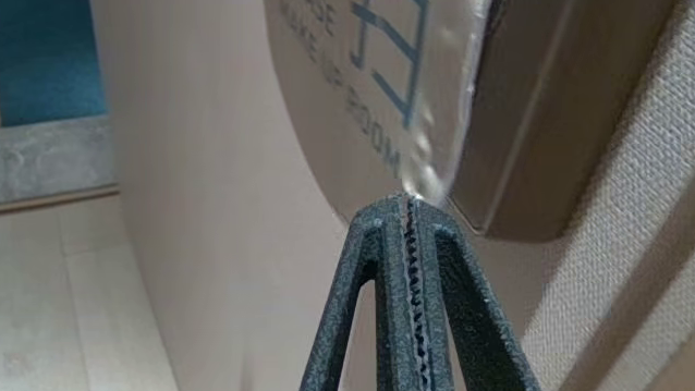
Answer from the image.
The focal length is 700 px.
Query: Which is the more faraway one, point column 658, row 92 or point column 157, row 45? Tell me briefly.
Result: I'd go with point column 157, row 45.
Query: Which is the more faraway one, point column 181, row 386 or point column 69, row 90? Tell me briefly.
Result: I'd go with point column 69, row 90.
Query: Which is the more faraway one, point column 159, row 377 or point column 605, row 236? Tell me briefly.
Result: I'd go with point column 159, row 377.
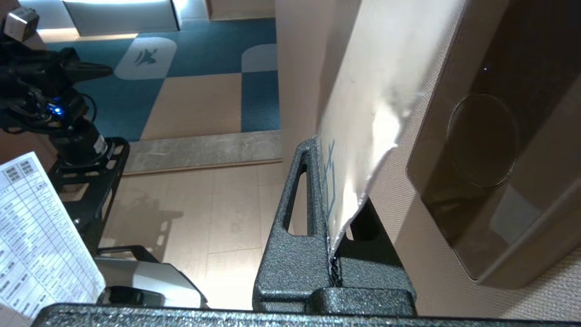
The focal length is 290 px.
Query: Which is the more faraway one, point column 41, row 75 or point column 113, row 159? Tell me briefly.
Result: I'd go with point column 113, row 159.
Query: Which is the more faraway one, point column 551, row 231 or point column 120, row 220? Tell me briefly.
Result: I'd go with point column 120, row 220.
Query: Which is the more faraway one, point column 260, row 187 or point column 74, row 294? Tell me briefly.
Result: I'd go with point column 260, row 187.
